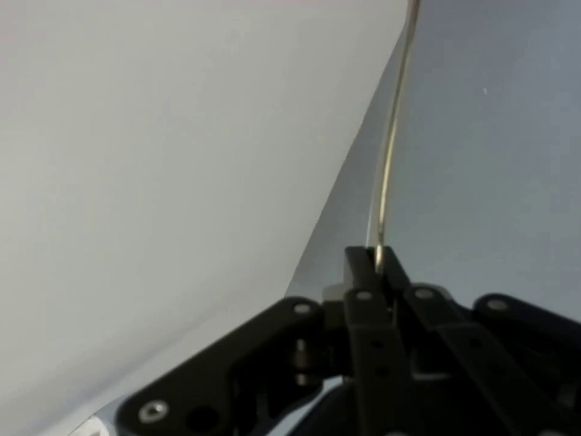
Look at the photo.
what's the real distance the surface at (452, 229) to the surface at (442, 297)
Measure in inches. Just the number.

21.0

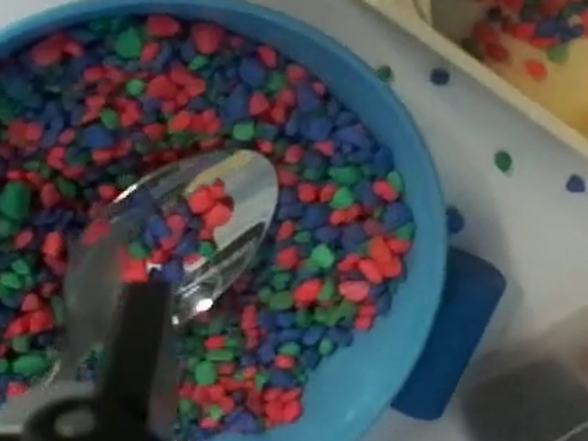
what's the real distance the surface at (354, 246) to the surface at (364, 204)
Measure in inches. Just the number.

0.6

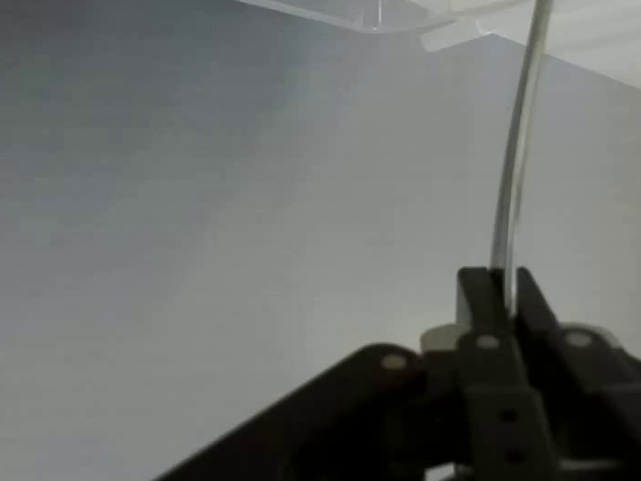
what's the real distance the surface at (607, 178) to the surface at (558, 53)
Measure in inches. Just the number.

11.7

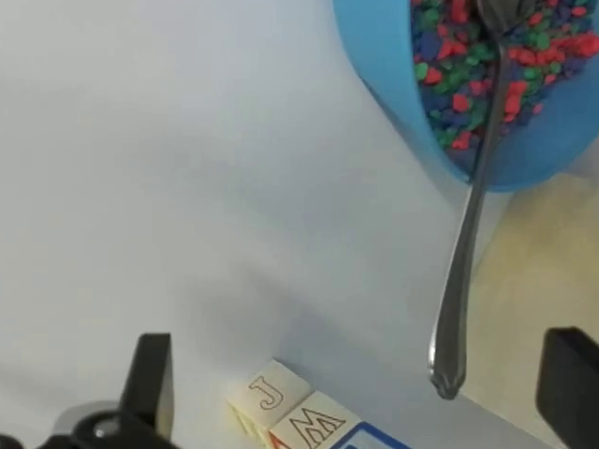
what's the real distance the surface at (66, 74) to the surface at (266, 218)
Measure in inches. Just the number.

4.3

